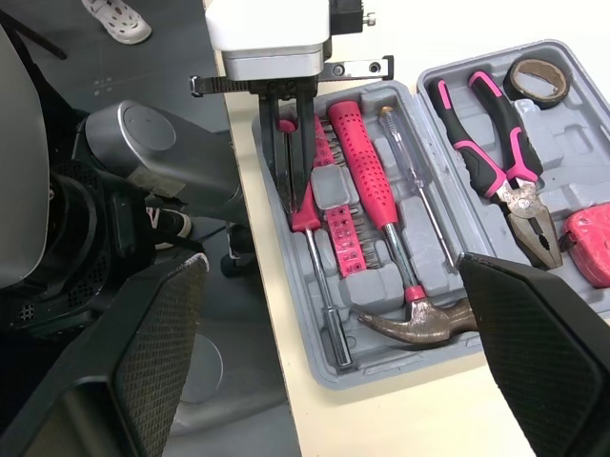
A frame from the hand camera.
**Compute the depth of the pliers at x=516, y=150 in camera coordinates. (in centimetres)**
25.2 cm from the camera.

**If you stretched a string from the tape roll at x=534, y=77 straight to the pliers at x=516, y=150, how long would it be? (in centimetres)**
Straight line: 7.5 cm.

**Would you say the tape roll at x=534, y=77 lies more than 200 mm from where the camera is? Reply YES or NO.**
YES.

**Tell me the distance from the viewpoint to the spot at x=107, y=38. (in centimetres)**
132.4 cm.

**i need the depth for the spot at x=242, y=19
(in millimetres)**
141 mm, roughly.

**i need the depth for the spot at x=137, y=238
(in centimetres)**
That's 30.1 cm.

